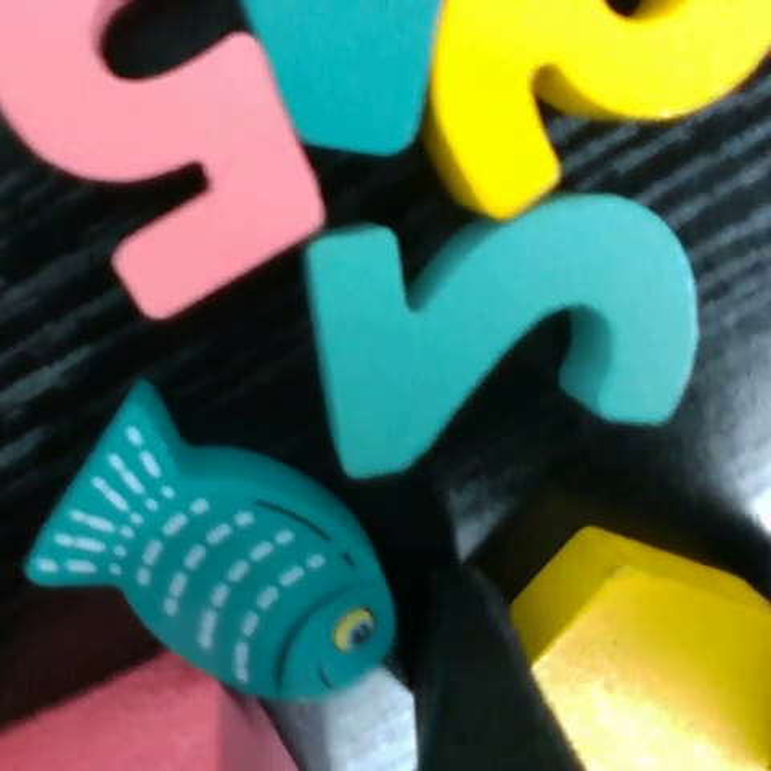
Q: How broad is the teal fish, in centimetres?
A: 2.4 centimetres.
Q: How long is the teal fish from one end to the other, in centimetres?
A: 3.9 centimetres.
